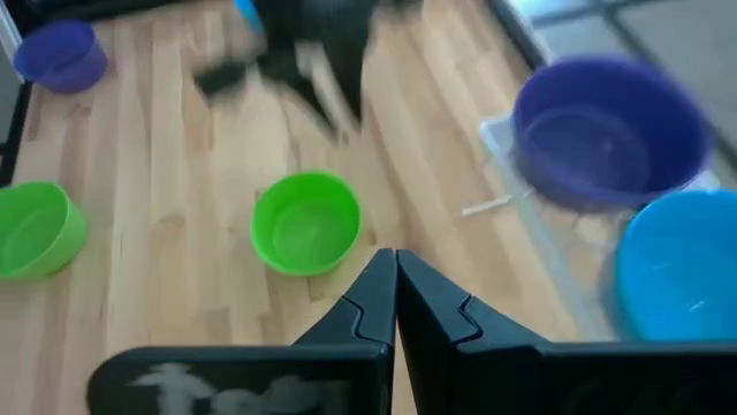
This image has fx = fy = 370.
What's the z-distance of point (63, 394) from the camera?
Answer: 37.2 centimetres
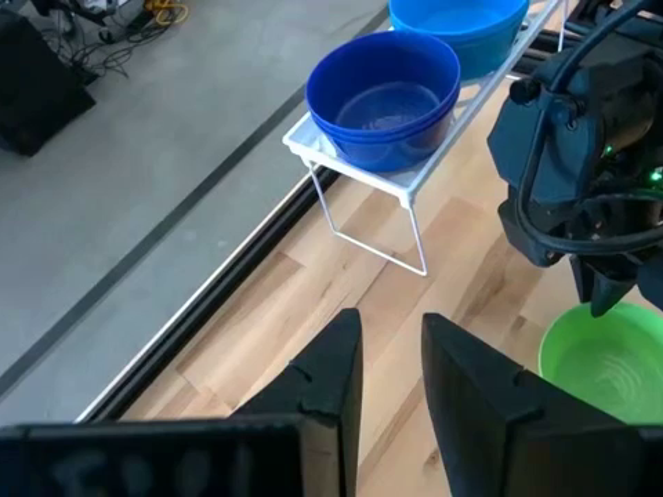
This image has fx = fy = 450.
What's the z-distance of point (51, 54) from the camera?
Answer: 225.2 centimetres
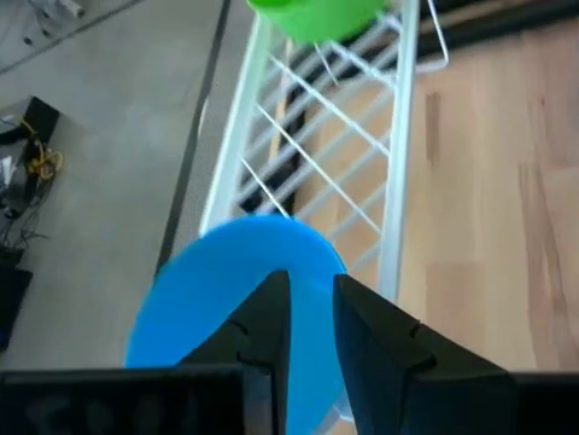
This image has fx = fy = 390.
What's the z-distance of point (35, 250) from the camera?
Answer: 231.4 centimetres
